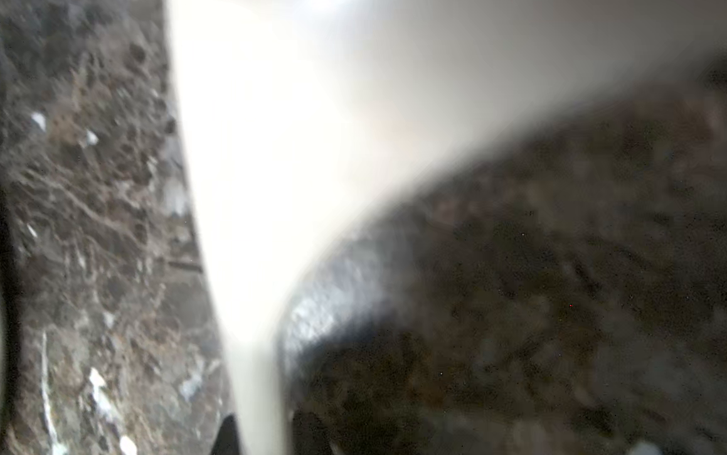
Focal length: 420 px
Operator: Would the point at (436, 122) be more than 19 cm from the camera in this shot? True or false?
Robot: False
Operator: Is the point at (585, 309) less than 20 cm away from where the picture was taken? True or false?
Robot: True
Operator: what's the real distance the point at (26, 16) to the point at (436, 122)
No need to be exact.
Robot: Around 14 cm
